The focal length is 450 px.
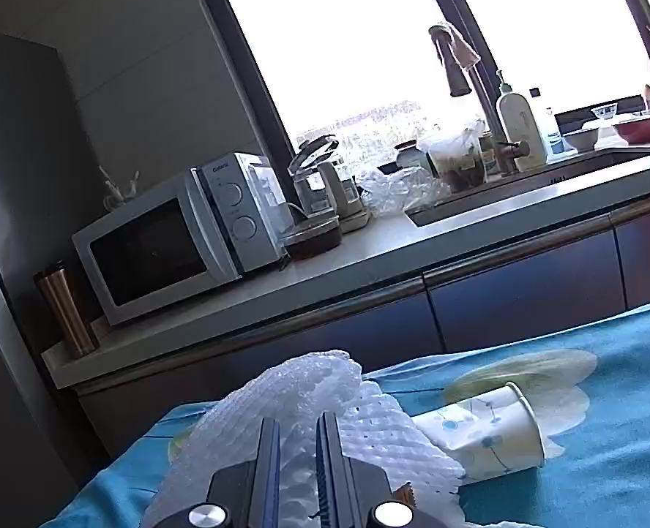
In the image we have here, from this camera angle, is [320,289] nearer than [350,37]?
Yes

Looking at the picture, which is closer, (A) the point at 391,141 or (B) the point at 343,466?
(B) the point at 343,466

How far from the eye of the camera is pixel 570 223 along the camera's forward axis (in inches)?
25.32

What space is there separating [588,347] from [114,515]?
17.96 inches

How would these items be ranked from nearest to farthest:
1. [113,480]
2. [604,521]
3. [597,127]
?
[604,521] < [113,480] < [597,127]

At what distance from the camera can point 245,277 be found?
3.099 feet

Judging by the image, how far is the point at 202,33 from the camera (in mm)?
1177

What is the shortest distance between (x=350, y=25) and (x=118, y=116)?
754mm

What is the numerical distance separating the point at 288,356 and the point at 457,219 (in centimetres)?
35.9

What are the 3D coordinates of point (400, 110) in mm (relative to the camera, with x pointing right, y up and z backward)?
(227, 458, -1274)

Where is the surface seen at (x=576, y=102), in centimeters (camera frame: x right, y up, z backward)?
(79.9, 53.6, -121.0)

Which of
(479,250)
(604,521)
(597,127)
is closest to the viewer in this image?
(604,521)

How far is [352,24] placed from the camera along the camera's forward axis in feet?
4.078

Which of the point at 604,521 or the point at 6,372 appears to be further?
the point at 6,372

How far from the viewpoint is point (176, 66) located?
1197mm

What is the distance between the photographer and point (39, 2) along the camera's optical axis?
45.47 inches

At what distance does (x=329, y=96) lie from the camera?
129.5cm

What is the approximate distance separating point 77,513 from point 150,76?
3.978 ft

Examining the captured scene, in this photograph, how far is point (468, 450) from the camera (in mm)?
237

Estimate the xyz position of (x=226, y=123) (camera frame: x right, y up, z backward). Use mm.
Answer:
(-273, 405, -1223)

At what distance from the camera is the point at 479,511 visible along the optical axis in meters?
0.230

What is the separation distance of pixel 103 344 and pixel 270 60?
96.4cm

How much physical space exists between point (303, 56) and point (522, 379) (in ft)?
3.982
